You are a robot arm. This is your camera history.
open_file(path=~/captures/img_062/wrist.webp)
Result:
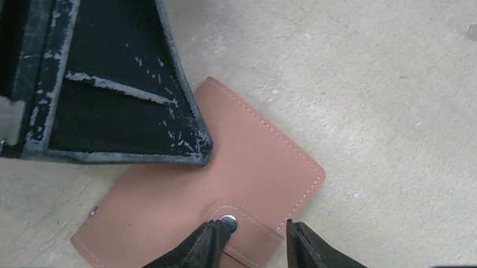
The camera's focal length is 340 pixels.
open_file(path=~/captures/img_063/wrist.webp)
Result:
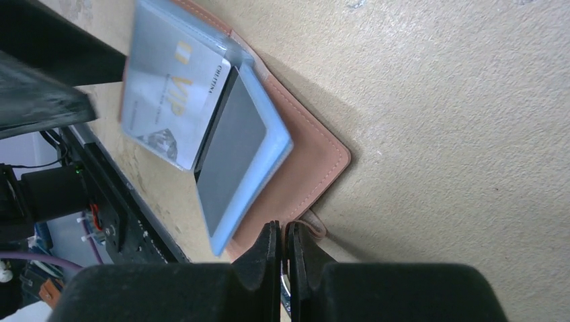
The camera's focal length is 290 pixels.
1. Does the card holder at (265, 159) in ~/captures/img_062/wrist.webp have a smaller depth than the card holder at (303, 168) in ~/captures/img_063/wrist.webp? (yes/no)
no
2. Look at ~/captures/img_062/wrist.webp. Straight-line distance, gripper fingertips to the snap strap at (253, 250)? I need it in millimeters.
~20 millimetres
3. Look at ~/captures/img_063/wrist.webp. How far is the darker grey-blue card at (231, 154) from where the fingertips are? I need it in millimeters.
~52 millimetres
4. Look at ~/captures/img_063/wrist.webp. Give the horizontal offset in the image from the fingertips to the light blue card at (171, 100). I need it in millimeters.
68 millimetres to the left
